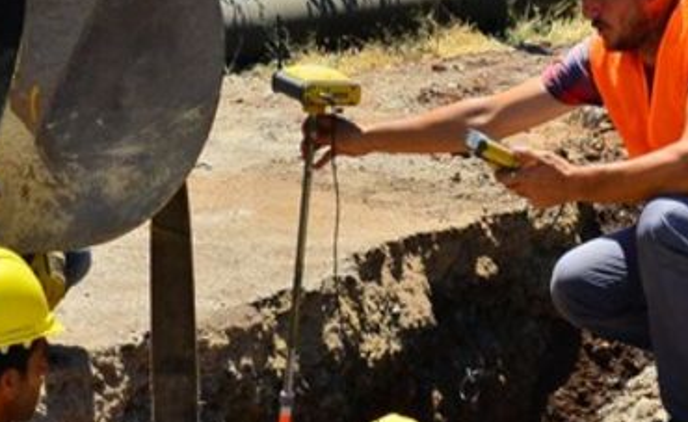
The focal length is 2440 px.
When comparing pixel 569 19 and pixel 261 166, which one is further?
pixel 569 19

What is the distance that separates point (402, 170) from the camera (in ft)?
34.3

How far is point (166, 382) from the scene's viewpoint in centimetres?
687

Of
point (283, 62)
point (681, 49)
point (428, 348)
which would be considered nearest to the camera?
point (681, 49)

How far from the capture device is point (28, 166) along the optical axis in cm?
596

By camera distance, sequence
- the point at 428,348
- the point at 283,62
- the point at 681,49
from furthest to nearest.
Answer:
the point at 283,62 → the point at 428,348 → the point at 681,49

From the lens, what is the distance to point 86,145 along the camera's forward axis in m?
5.98

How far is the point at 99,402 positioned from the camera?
7.73 meters

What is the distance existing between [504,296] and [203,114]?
12.8 feet

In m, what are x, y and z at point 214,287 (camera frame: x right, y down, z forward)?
(-0.45, 0.27, 8.56)

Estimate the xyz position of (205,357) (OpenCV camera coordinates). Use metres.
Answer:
(-0.46, 0.49, 8.16)

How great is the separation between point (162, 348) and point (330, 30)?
706 cm

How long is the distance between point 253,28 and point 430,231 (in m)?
3.99

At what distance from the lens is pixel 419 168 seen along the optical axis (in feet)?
34.3

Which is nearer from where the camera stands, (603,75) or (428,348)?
(603,75)

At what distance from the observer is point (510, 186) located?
6.58 metres

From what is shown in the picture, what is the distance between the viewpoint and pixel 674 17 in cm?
671

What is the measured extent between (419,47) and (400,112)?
191 cm

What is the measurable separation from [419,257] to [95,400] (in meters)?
2.06

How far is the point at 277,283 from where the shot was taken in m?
8.64

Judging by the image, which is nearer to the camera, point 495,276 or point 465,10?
point 495,276

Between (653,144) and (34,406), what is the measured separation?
8.99 ft

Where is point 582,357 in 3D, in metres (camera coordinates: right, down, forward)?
(0.98, 0.60, 10.06)
